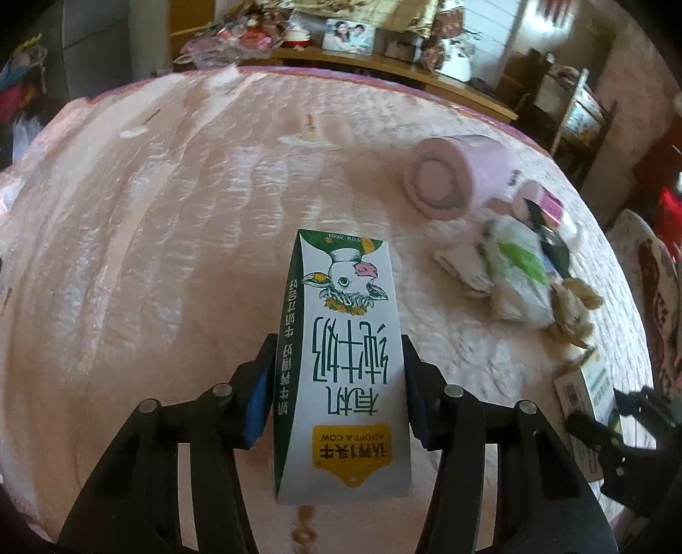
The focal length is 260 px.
> Quick one: the milk carton near (341, 341) nearer the lens than the point at (262, 325)? Format: JSON
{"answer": true}
> depth of the point at (314, 183)
(in m) No need to be exact. Format: JSON
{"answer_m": 0.21}
> Is the point at (289, 286) farther from the camera than the point at (197, 147), or is it the other way around? Format: JSON
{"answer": "point at (197, 147)"}
> Straight-line distance, the point at (314, 183) to the point at (262, 325) in m? No need to be exact. Format: JSON
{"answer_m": 0.13}
> Between the point at (316, 401) and the point at (316, 176), what's closest to the camera? Format: JSON
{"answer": "point at (316, 401)"}
> Please tell me the depth of the point at (493, 151) as seen from the camera. (in m) No need to be exact. Format: JSON
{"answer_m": 0.19}
> Can you measure the point at (197, 147) to the milk carton near (341, 341) in m? No need to be exact. Format: JSON
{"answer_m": 0.26}
